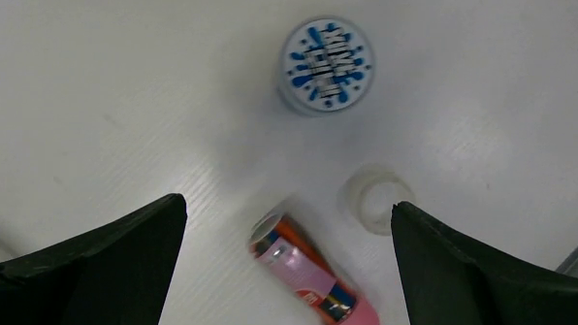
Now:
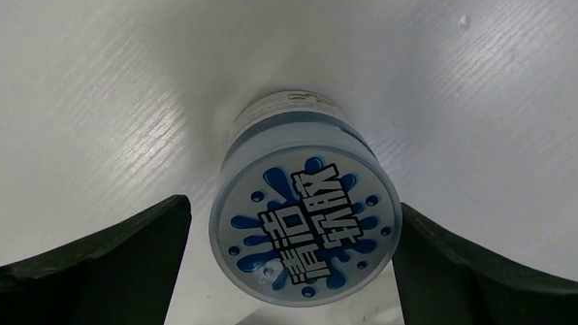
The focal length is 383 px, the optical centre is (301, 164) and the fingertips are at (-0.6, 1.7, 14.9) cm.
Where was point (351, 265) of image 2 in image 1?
[351, 87]
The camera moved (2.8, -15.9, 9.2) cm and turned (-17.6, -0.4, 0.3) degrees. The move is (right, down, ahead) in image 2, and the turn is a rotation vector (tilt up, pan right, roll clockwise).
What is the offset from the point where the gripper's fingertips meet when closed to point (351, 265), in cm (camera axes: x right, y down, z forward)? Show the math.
In image 1: (351, 87)
Lens distortion: small
Without the rotation = (351, 87) rotated by (17.6, 0.4, -0.3) degrees = (359, -48)
Shift in y = -48 - 265 = -313 px
Pixels from centre = -48 - 164 = -212 px
Depth = (focal length × move down - pixels from centre × move ahead) / shift = (383 × (-15.9) - (-212) × 9.2) / (-313) = (-6089.7 - (-1950.4)) / (-313) = -4139.3 / (-313) = 13.2 cm
Right of the camera = (x - centre x) × depth / focal length = (351 - 301) × 13.2 / 383 = 1.7 cm
Down from the camera = (y - centre y) × depth / focal length = (265 - 164) × 13.2 / 383 = 3.5 cm
From the fingertips = (right, down, depth) - fingertips = (1.7, 3.5, 13.2) - (-0.6, 1.7, 14.9) = (2.3, 1.8, -1.7) cm
Would closing now pinch that exact spot? maybe
